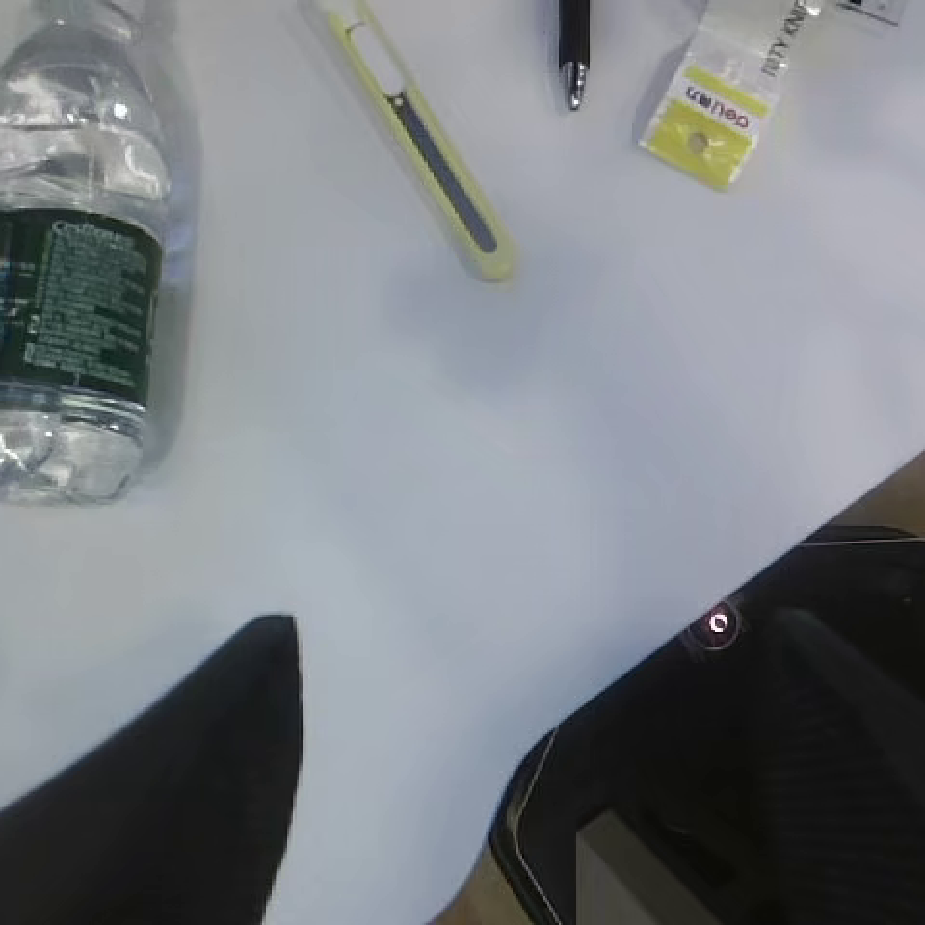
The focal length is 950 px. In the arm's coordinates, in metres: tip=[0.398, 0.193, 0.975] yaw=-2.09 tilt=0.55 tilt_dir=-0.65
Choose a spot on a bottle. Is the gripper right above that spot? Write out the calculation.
Bottle: pixel (60, 211)
Where the gripper would land: (473, 628)
Error right in the image ≈ -0.124 m
Error up in the image ≈ 0.119 m
Image right, in the arm's axes = (cos(yaw), sin(yaw)) = (cos(-2.09), sin(-2.09)) = (-0.496, -0.868)
Image up, in the arm's axes = (-sin(yaw), cos(yaw)) = (0.868, -0.496)
Move = error right × image right + error up × image up = -0.124 × (-0.496, -0.868) + 0.119 × (0.868, -0.496) = (0.165, 0.049) m
New position = tip + move = (0.398, 0.193) + (0.165, 0.049) = (0.563, 0.242) m
Length of the move = √(0.165² + 0.049²) = 0.172 m
Lined up (within 0.02 m)? 0.172 ≥ 0.02, so no
